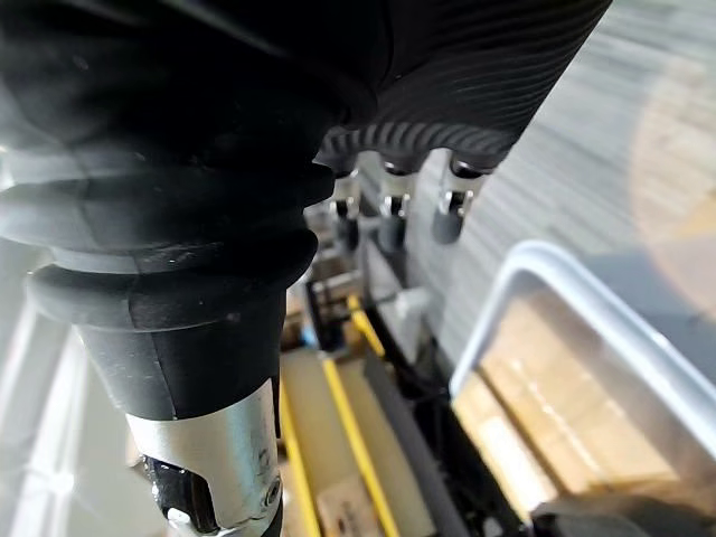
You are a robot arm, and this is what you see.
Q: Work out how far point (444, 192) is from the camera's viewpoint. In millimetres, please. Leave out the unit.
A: 155
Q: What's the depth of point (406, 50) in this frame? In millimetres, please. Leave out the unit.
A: 62
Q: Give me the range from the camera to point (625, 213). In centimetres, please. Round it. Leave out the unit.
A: 66
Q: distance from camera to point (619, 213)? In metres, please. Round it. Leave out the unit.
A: 0.68
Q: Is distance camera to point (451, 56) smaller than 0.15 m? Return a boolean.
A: True
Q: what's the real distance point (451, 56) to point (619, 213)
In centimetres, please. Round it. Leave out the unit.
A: 81
